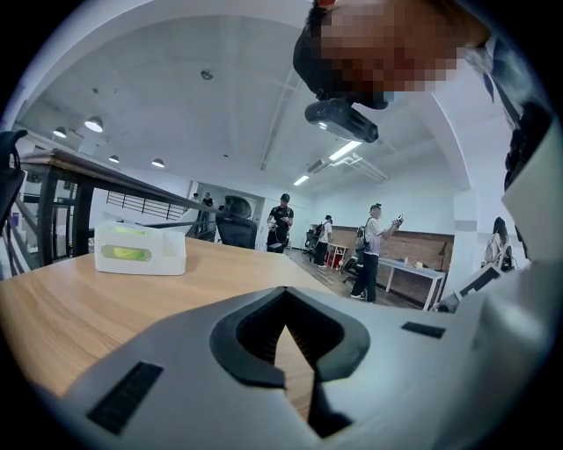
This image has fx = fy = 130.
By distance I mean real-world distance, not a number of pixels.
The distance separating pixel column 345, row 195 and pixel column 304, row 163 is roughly 5.5 ft.
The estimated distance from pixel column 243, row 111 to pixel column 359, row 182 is 11.7 ft.
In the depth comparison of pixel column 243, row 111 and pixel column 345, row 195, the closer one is pixel column 243, row 111.
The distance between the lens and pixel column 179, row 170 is 12.2 ft.
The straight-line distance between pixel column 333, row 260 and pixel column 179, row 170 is 19.4 ft.
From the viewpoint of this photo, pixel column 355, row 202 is 11.8 ft away.
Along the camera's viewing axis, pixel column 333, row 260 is 12.7 ft out.
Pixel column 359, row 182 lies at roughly 11.6 ft from the camera.
